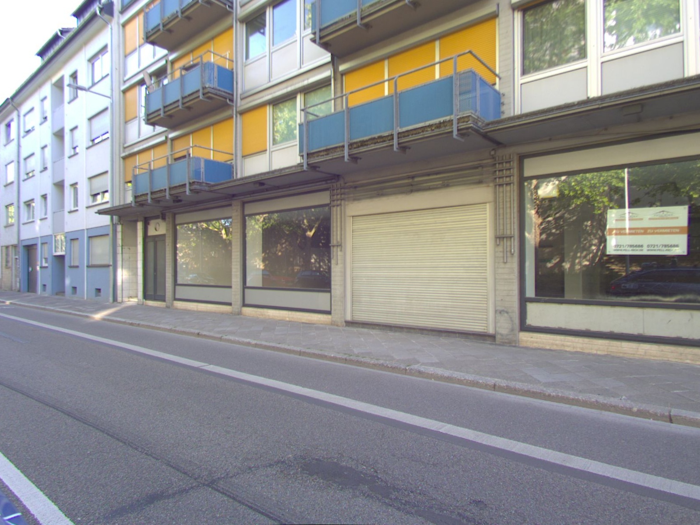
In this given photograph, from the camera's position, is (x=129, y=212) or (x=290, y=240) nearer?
(x=129, y=212)

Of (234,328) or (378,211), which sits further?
(234,328)

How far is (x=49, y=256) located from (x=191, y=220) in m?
14.8

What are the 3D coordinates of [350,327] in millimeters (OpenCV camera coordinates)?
(7, 1484, 10367)

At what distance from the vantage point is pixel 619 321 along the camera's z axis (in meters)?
7.14

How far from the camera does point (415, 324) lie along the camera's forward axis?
936 centimetres

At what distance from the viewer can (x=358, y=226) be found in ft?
33.8

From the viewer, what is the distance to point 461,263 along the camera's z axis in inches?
344

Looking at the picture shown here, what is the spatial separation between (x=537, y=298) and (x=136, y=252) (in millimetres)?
16340

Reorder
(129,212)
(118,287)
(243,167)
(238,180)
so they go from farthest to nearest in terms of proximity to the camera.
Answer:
(118,287) > (129,212) > (243,167) > (238,180)

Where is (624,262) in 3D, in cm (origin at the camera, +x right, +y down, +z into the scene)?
(1110, -1, 1842)

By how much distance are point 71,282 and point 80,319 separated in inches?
341

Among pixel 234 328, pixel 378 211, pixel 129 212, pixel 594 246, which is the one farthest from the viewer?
pixel 129 212

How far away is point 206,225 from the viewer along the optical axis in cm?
1523

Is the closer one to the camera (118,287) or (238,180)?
(238,180)

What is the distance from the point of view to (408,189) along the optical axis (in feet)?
30.6

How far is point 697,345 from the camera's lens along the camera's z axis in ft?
21.6

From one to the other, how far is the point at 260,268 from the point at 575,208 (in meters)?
9.09

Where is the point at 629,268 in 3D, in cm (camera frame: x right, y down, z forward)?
(1160, 26, 1893)

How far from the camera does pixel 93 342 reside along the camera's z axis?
925 cm

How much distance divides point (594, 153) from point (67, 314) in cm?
1707

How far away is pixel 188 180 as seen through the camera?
1207 cm

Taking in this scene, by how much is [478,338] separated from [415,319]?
140 cm
